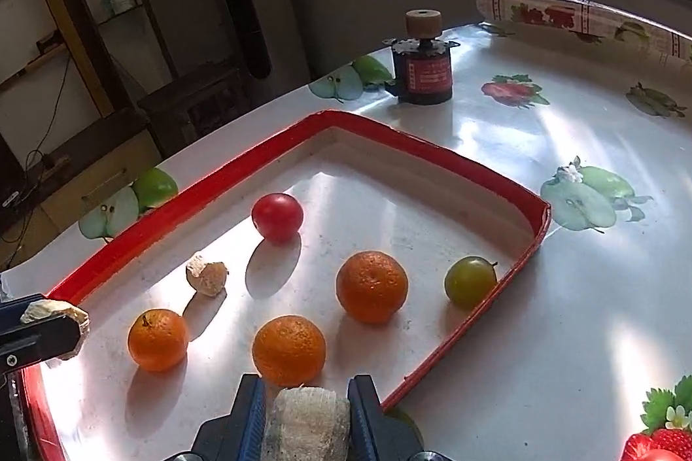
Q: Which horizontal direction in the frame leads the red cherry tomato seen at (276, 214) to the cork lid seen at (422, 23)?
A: right
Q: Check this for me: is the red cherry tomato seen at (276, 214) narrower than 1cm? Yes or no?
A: no
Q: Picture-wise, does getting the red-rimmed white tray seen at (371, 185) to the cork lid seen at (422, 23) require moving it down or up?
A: up
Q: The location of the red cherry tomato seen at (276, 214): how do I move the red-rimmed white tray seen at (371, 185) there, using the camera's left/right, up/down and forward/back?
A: 6.6cm to the left, 2.8cm down, 3.4cm back
